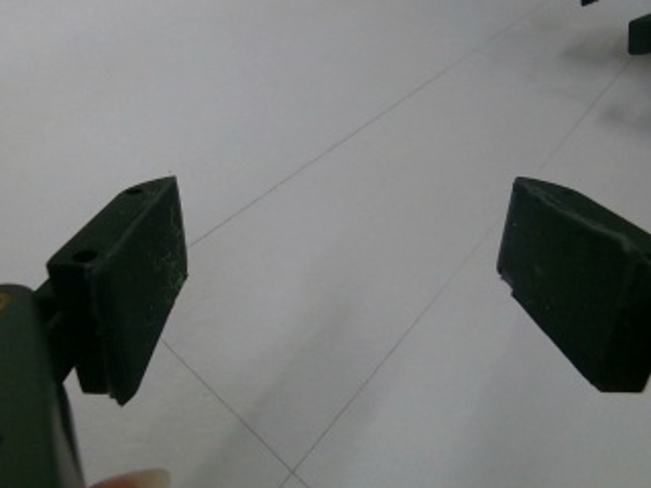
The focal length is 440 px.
Input: Guess how far point (x=534, y=350) is from the lens. Roughly is fine.
Output: About 0.18 metres.
Input: Which is nearest the camera out of point (x=357, y=125) and point (x=534, y=57)?
Output: Point (x=357, y=125).
Input: Is it point (x=135, y=196) or point (x=281, y=147) that's farther from the camera?
Output: Point (x=281, y=147).
Input: Work out how far point (x=151, y=84) is from the camera's viewpoint. Roughly is fine.
Output: About 0.26 metres.
Input: At what distance from the camera does point (x=302, y=171) appear? Roughly is fine.
Output: About 0.23 metres.
Input: Give the 3D distance separating point (x=151, y=84) and point (x=534, y=57). Roughly is fine.
Output: About 0.28 metres.
